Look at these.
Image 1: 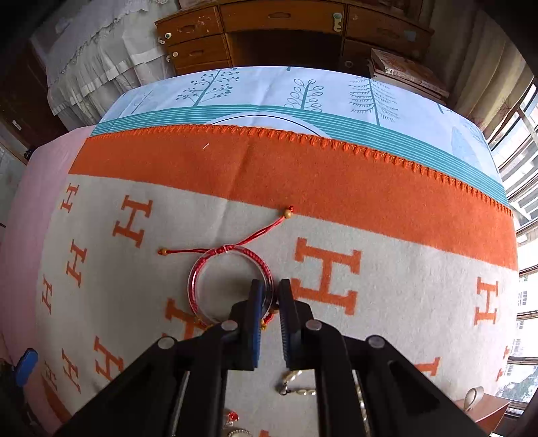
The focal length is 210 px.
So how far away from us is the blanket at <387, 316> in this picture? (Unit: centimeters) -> 11.5 centimeters.
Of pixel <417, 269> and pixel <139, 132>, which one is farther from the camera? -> Pixel <139, 132>.
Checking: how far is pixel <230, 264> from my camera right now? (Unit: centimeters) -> 13.8 centimeters.
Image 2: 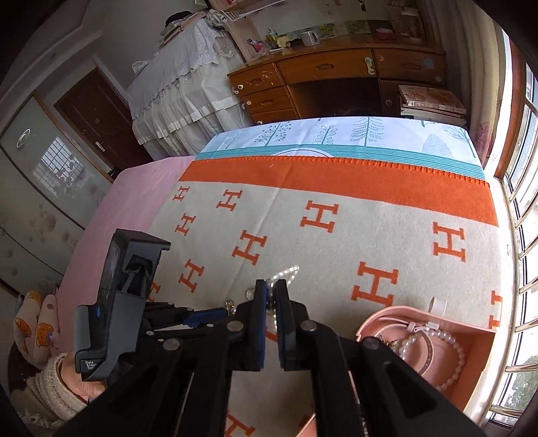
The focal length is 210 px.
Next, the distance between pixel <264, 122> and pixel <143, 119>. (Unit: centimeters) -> 135.1 centimeters.
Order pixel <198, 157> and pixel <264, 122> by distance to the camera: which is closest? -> Pixel <198, 157>.
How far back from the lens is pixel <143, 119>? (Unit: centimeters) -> 156.2 centimeters.
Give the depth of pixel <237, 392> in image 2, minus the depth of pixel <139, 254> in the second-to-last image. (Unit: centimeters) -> 3.3 centimeters.
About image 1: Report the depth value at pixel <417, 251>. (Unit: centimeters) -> 12.6 centimeters.
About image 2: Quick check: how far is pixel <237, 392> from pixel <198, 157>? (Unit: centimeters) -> 55.0 centimeters.
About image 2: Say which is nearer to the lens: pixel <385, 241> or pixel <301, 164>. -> Pixel <385, 241>.
